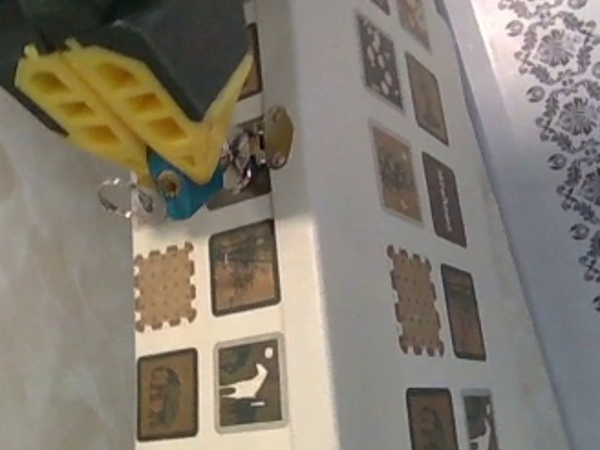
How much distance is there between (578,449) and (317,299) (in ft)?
1.542

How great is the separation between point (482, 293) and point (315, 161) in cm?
14.0

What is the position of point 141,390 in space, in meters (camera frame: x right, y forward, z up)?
(-0.054, 0.247, -0.056)

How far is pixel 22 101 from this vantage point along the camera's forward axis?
0.194 m

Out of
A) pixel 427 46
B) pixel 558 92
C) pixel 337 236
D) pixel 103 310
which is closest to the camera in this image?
pixel 337 236

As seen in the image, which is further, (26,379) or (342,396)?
(26,379)

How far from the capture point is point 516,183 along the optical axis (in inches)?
24.34

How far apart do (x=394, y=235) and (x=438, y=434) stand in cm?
7.4

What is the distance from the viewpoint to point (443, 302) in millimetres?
304

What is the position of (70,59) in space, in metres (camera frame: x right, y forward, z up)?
(-0.057, 0.173, 0.041)

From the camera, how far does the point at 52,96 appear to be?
18.9 centimetres

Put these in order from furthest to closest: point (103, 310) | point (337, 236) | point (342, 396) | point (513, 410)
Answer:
point (513, 410)
point (103, 310)
point (337, 236)
point (342, 396)

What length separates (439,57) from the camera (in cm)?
38.5

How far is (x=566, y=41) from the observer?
584 millimetres

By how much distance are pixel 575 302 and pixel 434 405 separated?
0.375 metres

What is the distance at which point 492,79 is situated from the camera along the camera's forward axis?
2.043 ft

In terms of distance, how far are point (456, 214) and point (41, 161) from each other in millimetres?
188

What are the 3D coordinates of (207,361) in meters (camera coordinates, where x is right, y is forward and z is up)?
(-0.030, 0.237, -0.044)

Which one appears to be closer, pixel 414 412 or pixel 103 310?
pixel 414 412

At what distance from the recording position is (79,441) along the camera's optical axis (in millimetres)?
269

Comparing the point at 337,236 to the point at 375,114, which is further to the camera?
the point at 375,114

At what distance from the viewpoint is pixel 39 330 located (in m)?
0.267

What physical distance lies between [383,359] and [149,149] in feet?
0.344
